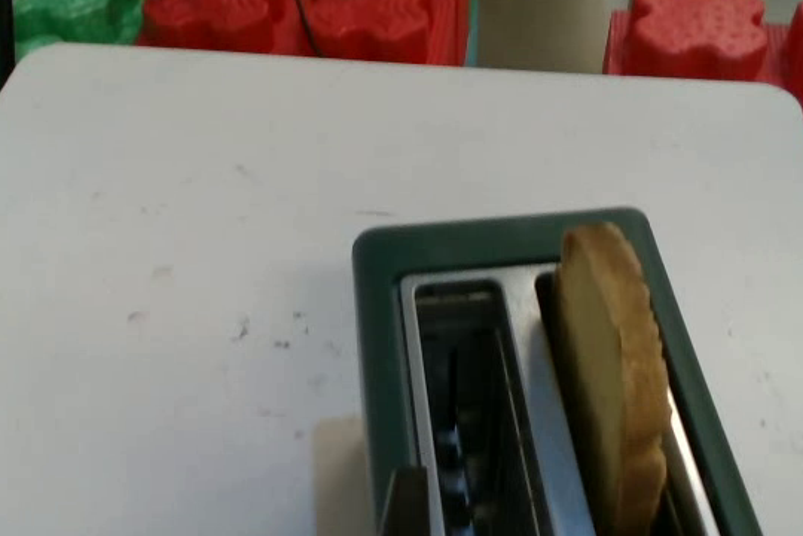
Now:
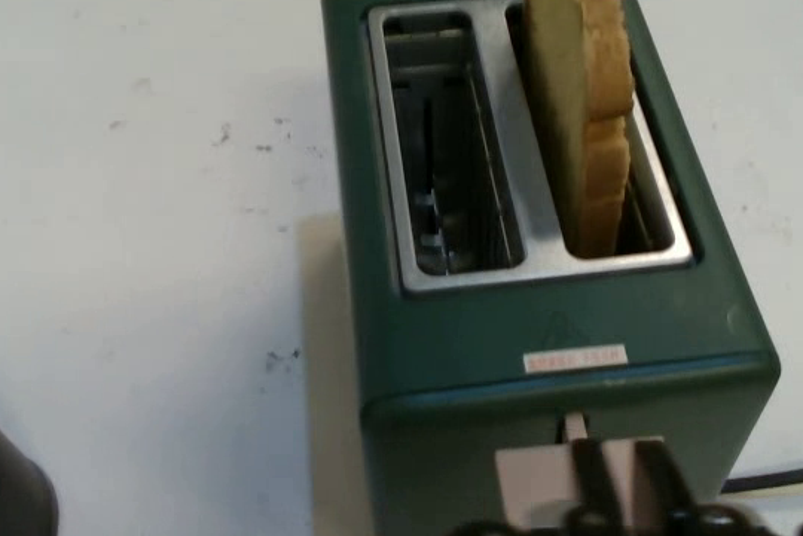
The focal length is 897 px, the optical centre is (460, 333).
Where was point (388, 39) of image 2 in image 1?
[419, 302]
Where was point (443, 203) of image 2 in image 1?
[466, 441]
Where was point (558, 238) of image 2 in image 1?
out of view
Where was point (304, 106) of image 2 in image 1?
[322, 299]
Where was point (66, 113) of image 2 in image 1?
[84, 302]
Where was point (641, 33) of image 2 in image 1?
[670, 307]
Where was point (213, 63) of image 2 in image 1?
[233, 250]
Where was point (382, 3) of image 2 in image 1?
[415, 271]
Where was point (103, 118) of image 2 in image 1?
[122, 308]
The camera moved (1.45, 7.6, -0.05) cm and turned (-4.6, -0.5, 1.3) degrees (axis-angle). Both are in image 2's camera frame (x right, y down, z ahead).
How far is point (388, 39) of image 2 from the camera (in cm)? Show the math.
Match in image 1: (419, 302)
Lens distortion: small
Without the rotation = (419, 302) rotated by (4.6, 0.5, -1.3) degrees = (425, 230)
Disparity in y = 230 − 39 = 191 px
Pixels from centre = 230 − 333 = -103 px
Depth = (focal length × move down − pixels from centre × move ahead) ÷ disparity = (897 × 7.6 − (-103) × (-0.05)) ÷ 191 = (6817.2 − 5.15) ÷ 191 = 6812.05 ÷ 191 = 35.7 cm
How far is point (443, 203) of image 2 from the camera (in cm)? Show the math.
Match in image 1: (466, 441)
Lens distortion: small
Without the rotation = (466, 441) rotated by (4.6, 0.5, -1.3) degrees = (475, 368)
Disparity in y = 368 − 203 = 165 px
Pixels from centre = 368 − 333 = 35 px
Depth = (focal length × move down − pixels from centre × move ahead) ÷ disparity = (897 × 7.6 − 35 × (-0.05)) ÷ 165 = (6817.2 − (-1.75)) ÷ 165 = 6818.95 ÷ 165 = 41.3 cm
